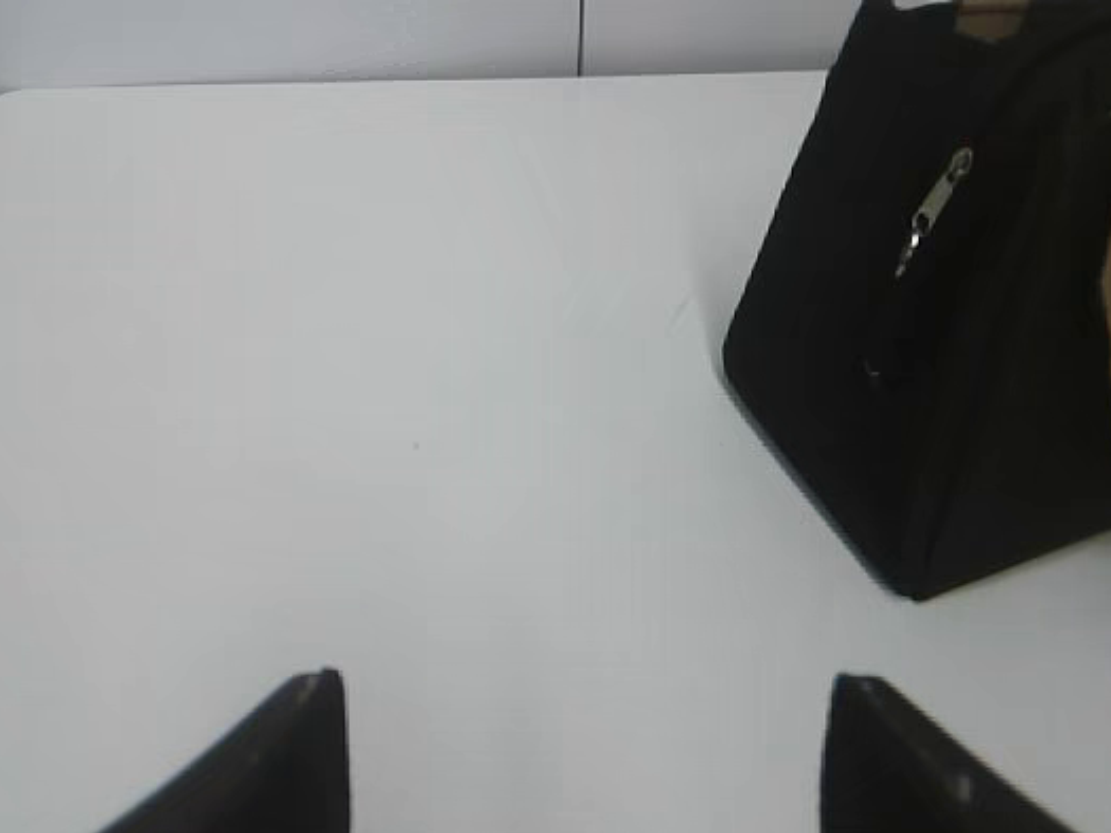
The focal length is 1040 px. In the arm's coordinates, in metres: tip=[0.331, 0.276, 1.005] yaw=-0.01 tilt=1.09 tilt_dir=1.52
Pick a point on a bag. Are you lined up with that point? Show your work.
Bag: at (987, 339)
Spot straight below the gripper: below the image
Offset right in the image: about 0.139 m
Offset up in the image: about 0.202 m
Image right, in the arm's axes = (cos(yaw), sin(yaw)) = (cos(-0.01), sin(-0.01)) = (1.000, -0.010)
Image up, in the arm's axes = (-sin(yaw), cos(yaw)) = (0.010, 1.000)
Move = offset right * image right + offset up * image up = 0.139 * (1.000, -0.010) + 0.202 * (0.010, 1.000) = (0.141, 0.201) m
Goal = tip + move = (0.331, 0.276) + (0.141, 0.201) = (0.472, 0.477) m
Distance to move = sqrt(0.141^2 + 0.201^2) = 0.246 m
Lined up (within 0.02 m)? 0.246 >= 0.02, so no
